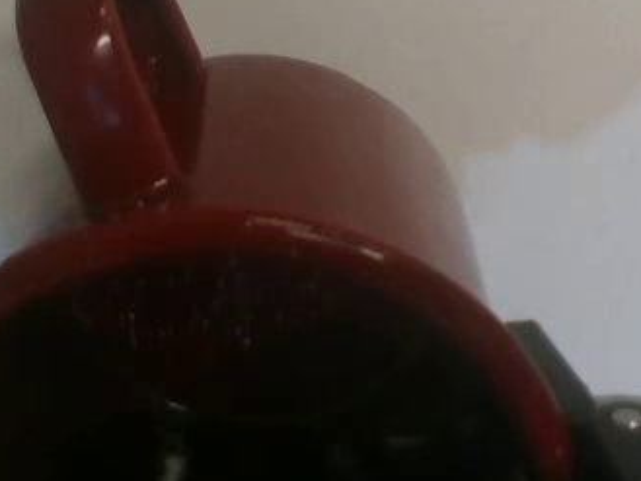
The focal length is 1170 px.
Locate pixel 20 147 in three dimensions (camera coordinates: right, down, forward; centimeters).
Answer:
(-6.7, -2.1, 26.1)

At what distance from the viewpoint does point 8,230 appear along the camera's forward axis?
0.265m

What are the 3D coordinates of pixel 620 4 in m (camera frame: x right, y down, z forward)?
(0.064, -0.050, 0.251)

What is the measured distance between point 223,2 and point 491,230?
77 mm

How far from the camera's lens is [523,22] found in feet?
0.828

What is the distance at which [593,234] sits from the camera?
0.261 m

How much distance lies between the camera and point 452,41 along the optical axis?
0.254m

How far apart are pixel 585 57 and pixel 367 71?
4.7 centimetres

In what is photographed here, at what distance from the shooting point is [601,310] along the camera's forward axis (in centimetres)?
26.4

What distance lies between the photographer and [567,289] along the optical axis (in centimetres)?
26.3

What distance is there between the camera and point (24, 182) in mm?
263

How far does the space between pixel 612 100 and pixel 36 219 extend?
0.425 ft

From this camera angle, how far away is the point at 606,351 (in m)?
0.266

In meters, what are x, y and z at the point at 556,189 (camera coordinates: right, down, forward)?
(0.052, -0.011, 0.259)

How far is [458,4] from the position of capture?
0.827 feet
